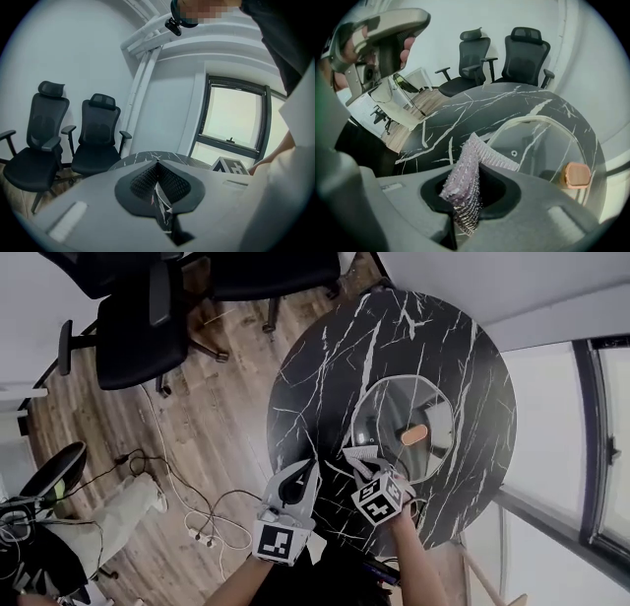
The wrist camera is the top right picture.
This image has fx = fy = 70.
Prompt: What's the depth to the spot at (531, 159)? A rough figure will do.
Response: Maybe 12 centimeters.

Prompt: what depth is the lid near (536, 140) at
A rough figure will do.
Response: 14 centimeters, roughly.

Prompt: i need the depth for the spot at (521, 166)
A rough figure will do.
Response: 12 centimeters, roughly.

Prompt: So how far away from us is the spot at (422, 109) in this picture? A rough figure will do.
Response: Approximately 147 centimeters.

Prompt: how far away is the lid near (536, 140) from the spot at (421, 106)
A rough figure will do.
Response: 206 centimeters

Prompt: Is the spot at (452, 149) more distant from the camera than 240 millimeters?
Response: No

